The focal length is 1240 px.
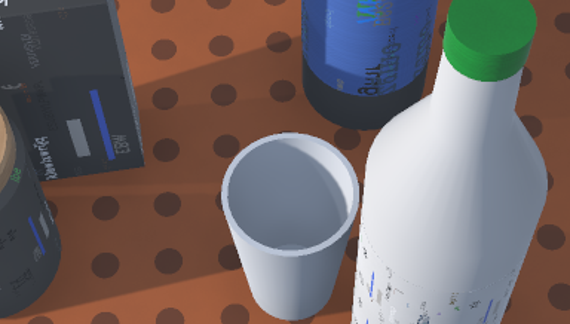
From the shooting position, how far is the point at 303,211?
679mm

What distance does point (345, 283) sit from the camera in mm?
703

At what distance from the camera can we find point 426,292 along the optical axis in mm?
542

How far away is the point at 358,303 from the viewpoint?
2.050ft

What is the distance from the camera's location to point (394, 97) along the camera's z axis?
72.3 cm

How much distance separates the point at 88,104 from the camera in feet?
2.195

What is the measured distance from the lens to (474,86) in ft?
1.434

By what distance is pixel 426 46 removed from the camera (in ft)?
2.308

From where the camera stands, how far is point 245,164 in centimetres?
62.4
